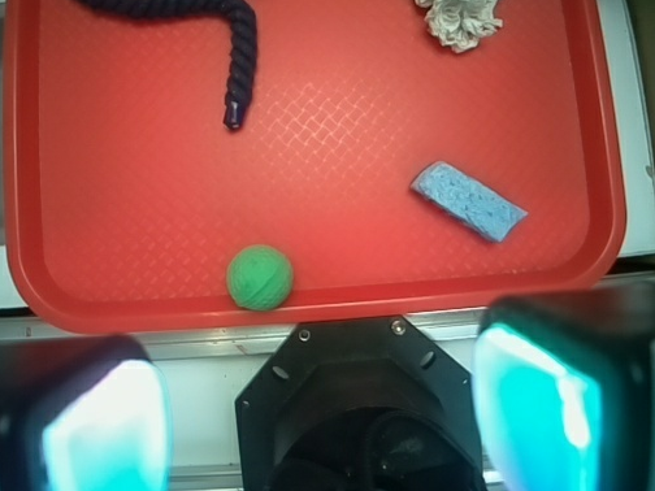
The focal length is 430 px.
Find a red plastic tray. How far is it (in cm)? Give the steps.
Location: (47, 281)
Edge pixels: (3, 119), (609, 85)
Span in the image = √((609 - 3)² + (119 - 85)²) = 607 px
True span ≈ 41.0 cm
Depth = focal length × true span / span in the image = 430 × 41.0 / 607 = 29.0 cm
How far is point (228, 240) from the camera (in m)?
0.282
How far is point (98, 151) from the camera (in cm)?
28.3
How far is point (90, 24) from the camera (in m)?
0.288
